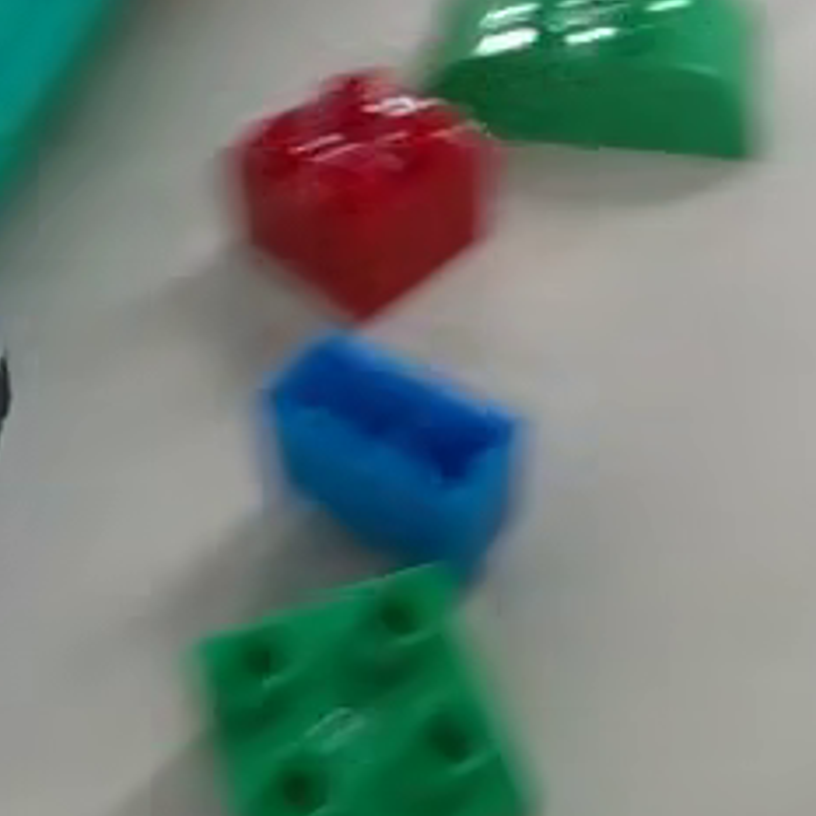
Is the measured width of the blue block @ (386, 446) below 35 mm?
Yes.
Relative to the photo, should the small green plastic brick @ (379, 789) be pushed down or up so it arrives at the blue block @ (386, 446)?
up
